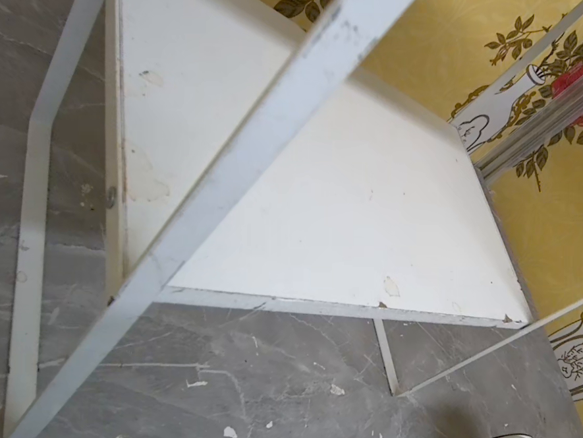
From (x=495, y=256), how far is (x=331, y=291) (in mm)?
189

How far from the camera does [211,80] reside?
0.780 feet

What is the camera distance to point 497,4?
0.626 metres

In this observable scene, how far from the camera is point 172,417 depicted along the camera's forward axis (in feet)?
1.006

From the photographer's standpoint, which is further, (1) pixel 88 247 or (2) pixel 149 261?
(1) pixel 88 247

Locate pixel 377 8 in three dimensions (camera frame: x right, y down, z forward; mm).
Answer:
(17, -37, 86)

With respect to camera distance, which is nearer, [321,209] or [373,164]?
[321,209]

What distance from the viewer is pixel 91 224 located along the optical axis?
0.355 meters

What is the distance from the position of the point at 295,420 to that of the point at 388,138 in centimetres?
21.5

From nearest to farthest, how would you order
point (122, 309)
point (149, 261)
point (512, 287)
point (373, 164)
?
point (149, 261) < point (122, 309) < point (373, 164) < point (512, 287)

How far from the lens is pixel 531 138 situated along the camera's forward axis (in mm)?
836

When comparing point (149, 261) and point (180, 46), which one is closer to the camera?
point (149, 261)

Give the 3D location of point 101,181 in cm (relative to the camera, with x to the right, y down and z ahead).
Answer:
(-13.0, -2.3, 37.9)

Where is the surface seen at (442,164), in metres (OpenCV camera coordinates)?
(0.126, -0.044, 0.358)

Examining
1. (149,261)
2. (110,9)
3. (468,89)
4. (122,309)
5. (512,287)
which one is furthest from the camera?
(468,89)

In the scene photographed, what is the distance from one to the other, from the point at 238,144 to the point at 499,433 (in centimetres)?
51.1

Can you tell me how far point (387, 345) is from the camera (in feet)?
1.454

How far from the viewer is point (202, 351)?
0.342 m

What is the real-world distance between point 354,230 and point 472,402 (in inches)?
13.88

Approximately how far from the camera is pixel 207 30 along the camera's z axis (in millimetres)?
259

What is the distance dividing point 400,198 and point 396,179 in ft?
0.051

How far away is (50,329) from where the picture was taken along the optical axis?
30.4 centimetres

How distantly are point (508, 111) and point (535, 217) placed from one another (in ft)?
0.670
